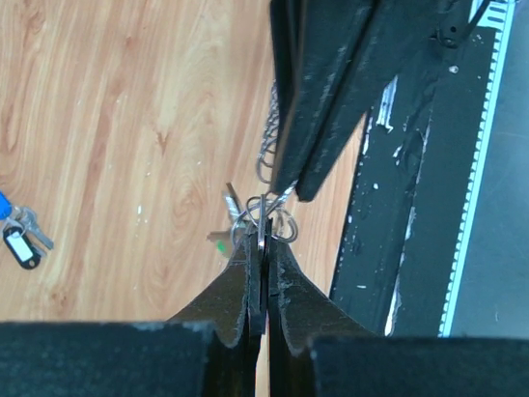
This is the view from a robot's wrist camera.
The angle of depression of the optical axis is 89°.
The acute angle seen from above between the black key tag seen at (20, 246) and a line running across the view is 59°.
